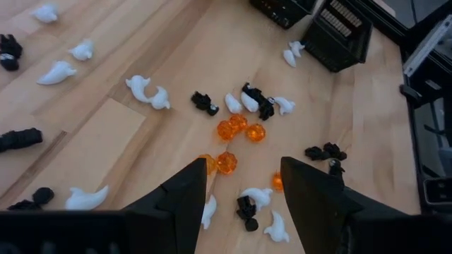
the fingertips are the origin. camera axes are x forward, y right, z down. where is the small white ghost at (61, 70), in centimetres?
[10.6, -16.8, -7.5]
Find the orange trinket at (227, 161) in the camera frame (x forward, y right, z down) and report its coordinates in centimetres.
[24.9, -0.1, 3.5]
